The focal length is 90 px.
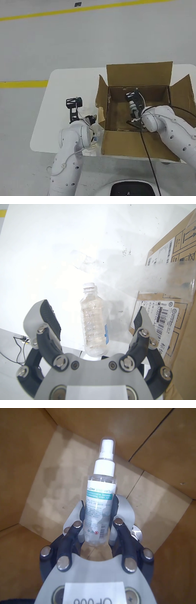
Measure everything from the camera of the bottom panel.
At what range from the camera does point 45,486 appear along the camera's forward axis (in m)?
0.17

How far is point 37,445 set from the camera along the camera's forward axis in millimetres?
140

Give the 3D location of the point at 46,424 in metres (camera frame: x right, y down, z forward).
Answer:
(-0.083, -0.132, 0.131)

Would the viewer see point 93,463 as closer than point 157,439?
No

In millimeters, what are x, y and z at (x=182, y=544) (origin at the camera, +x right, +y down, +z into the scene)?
(139, 64, 136)

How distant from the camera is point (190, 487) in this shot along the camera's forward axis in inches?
4.54

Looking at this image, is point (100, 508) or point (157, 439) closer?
point (157, 439)

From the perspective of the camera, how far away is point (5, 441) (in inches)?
3.72

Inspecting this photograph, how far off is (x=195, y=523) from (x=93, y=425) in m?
0.21

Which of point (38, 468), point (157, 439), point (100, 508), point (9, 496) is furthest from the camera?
point (38, 468)

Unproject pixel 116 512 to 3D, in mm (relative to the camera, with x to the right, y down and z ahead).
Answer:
(20, 7, 101)

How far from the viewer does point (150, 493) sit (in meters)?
0.16

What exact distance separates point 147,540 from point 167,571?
0.06 m

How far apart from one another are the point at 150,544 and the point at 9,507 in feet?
0.91

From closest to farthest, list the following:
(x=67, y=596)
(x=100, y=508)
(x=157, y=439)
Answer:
1. (x=67, y=596)
2. (x=157, y=439)
3. (x=100, y=508)

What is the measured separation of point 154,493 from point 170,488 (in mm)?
29

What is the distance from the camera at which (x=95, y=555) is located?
193mm

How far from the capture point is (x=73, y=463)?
158mm

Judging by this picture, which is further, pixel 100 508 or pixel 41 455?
pixel 41 455

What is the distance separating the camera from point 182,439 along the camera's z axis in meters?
0.06

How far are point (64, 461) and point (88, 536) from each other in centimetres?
13.6

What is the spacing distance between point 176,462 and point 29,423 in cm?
19.1

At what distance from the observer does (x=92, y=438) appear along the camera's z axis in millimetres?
135
